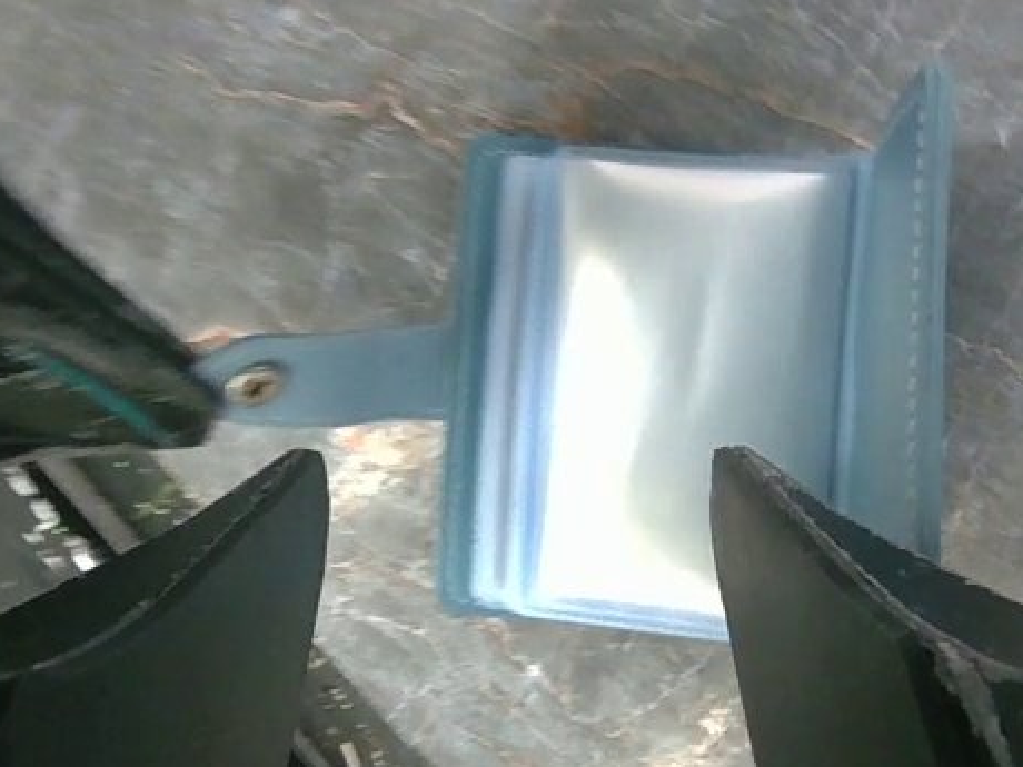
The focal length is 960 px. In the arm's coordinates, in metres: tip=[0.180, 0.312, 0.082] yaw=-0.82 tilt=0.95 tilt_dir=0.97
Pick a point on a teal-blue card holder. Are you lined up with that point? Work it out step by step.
Teal-blue card holder: at (679, 387)
Going straight down, the gripper lands at: (596, 448)
Offset right in the image ≈ 0.017 m
Offset up in the image ≈ 0.013 m
Image right, in the arm's axes = (cos(yaw), sin(yaw)) = (cos(-0.82), sin(-0.82)) = (0.682, -0.731)
Image up, in the arm's axes = (-sin(yaw), cos(yaw)) = (0.731, 0.682)
Move = offset right × image right + offset up × image up = 0.017 × (0.682, -0.731) + 0.013 × (0.731, 0.682) = (0.021, -0.004) m
Goal = tip + move = (0.180, 0.312) + (0.021, -0.004) = (0.201, 0.308) m
Distance to move = √(0.021² + (-0.004)²) = 0.021 m
Lined up (within 0.02 m)? 0.021 ≥ 0.02, so no
